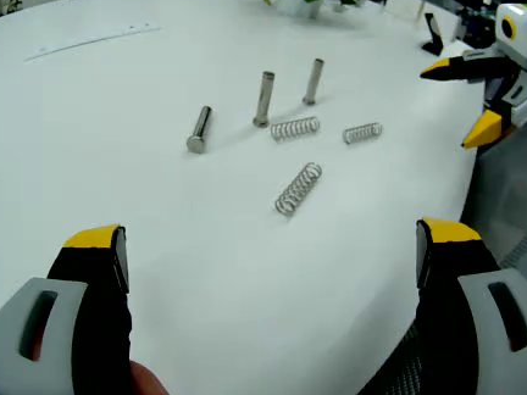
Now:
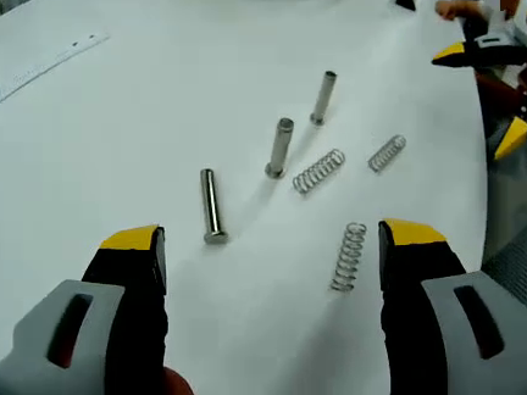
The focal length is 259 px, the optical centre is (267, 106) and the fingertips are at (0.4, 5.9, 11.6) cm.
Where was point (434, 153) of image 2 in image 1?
[413, 146]
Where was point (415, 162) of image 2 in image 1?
[390, 147]
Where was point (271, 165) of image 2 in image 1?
[258, 116]
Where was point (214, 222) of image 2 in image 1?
[198, 132]
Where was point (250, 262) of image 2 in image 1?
[218, 173]
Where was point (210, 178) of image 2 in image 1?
[207, 111]
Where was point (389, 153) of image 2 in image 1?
[364, 133]
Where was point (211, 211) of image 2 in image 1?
[200, 127]
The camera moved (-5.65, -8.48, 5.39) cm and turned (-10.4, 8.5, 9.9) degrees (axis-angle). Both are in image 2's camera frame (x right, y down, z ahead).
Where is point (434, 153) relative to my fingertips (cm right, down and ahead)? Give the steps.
In image 1: (413, 146)
Lens distortion: too large to triangulate
Estimated depth ≈ 25.4 cm
Right of the camera ≈ 19.6 cm
Down from the camera ≈ 5.5 cm
From the fingertips = (right, down, depth) − fingertips = (19.6, 5.5, 25.4) − (0.4, 5.9, 11.6) = (19.2, -0.4, 13.8) cm
Between the fingers? no
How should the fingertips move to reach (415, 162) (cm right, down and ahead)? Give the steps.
In image 1: (390, 147)
Lens distortion: too large to triangulate
Estimated depth ≈ 24.2 cm
Right of the camera ≈ 15.9 cm
Down from the camera ≈ 6.1 cm
From the fingertips = (right, down, depth) − fingertips = (15.9, 6.1, 24.2) − (0.4, 5.9, 11.6) = (15.5, 0.2, 12.6) cm
Between the fingers? no
